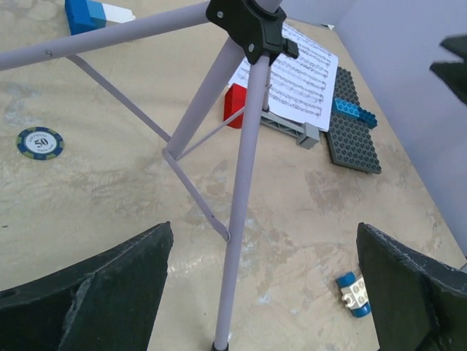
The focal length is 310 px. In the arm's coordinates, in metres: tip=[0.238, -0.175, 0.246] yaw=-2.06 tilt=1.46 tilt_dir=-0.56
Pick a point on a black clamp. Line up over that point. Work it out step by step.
Black clamp: pixel (251, 25)
Where the gripper would land: (142, 315)
Error right in the picture ≈ -0.020 m, after correcting for the viewing angle (in raw pixels, the point is right of the landing spot)
Error up in the picture ≈ 0.142 m
Picture right, in the arm's axes = (cos(yaw), sin(yaw)) = (cos(-2.06), sin(-2.06)) = (-0.470, -0.883)
Picture up, in the arm's axes = (-sin(yaw), cos(yaw)) = (0.883, -0.470)
Move = error right × picture right + error up × picture up = -0.020 × (-0.470, -0.883) + 0.142 × (0.883, -0.470) = (0.135, -0.049) m
New position = tip + move = (0.238, -0.175) + (0.135, -0.049) = (0.373, -0.224) m
Length of the move = √(0.135² + (-0.049)²) = 0.144 m
Lined up before the move (within 0.02 m)? 0.144 ≥ 0.02, so no
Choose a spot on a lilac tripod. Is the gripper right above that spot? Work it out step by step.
Lilac tripod: pixel (186, 17)
Where the gripper would land: (142, 315)
Error right in the picture ≈ -0.059 m, after correcting for the viewing angle (in raw pixels, the point is right of the landing spot)
Error up in the picture ≈ 0.153 m
Picture right, in the arm's axes = (cos(yaw), sin(yaw)) = (cos(-2.06), sin(-2.06)) = (-0.470, -0.883)
Picture up, in the arm's axes = (-sin(yaw), cos(yaw)) = (0.883, -0.470)
Move = error right × picture right + error up × picture up = -0.059 × (-0.470, -0.883) + 0.153 × (0.883, -0.470) = (0.163, -0.020) m
New position = tip + move = (0.238, -0.175) + (0.163, -0.020) = (0.401, -0.195) m
Length of the move = √(0.163² + (-0.020)²) = 0.164 m
Lined up (within 0.02 m)? 0.164 ≥ 0.02, so no
